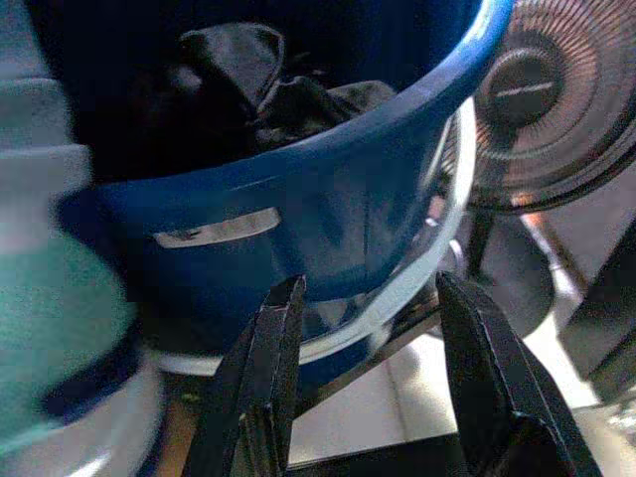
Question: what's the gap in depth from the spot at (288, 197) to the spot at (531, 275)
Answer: approximately 67.4 cm

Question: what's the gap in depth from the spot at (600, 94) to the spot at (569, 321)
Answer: approximately 18.8 cm

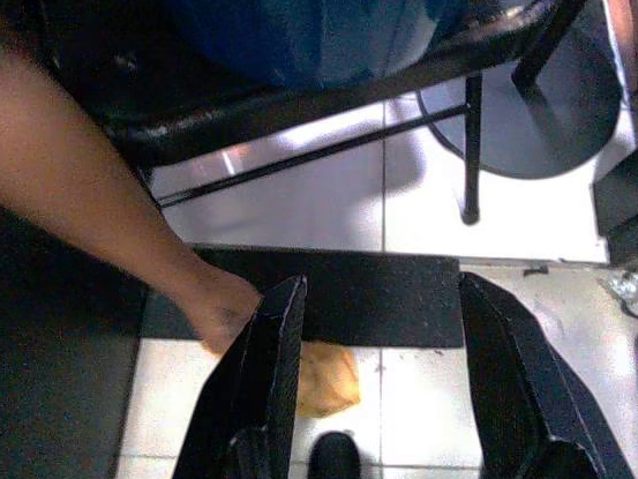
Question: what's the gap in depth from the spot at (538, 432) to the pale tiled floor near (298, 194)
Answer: approximately 64.2 cm

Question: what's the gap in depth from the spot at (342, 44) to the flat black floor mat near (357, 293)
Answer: approximately 38.2 cm

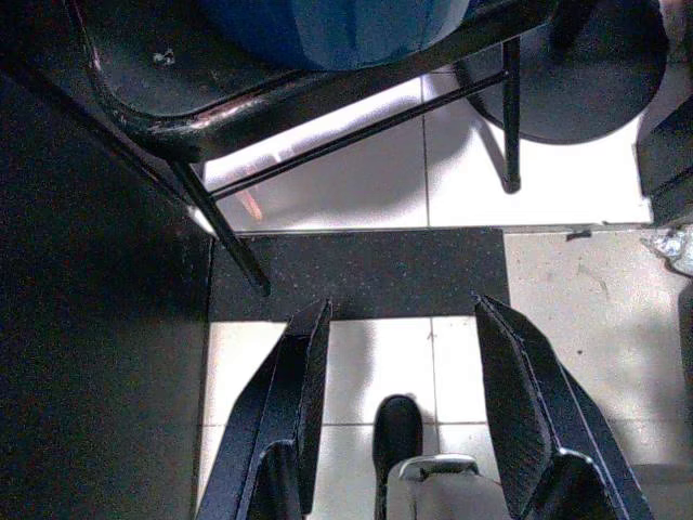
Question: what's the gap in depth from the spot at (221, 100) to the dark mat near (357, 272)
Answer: approximately 36.7 cm

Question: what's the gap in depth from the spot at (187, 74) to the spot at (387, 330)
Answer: approximately 37.0 cm

